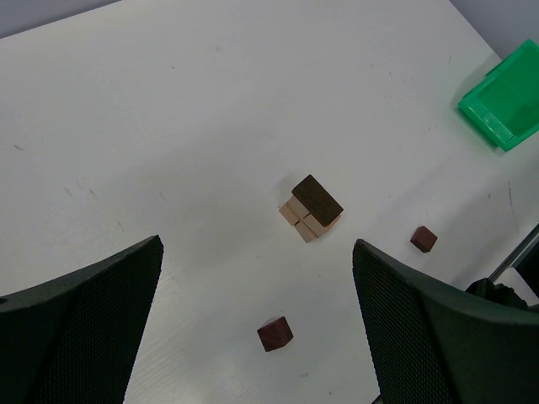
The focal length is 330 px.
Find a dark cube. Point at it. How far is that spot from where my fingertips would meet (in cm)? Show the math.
Where the fingertips would meet: at (255, 243), depth: about 14.9 cm
Dark cube: at (275, 334), depth: about 41.5 cm
Ahead = object depth - fingertip depth = 41.5 - 14.9 = 26.6 cm
Right of the fingertips: about 1.5 cm
Down from the fingertips: about 14.7 cm
Distance = sqrt(ahead^2 + right^2 + down^2) = sqrt(26.6^2 + 1.5^2 + 14.7^2) = 30.4 cm
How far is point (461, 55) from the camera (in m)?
0.656
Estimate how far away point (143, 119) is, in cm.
47.2
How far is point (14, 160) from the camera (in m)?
0.418
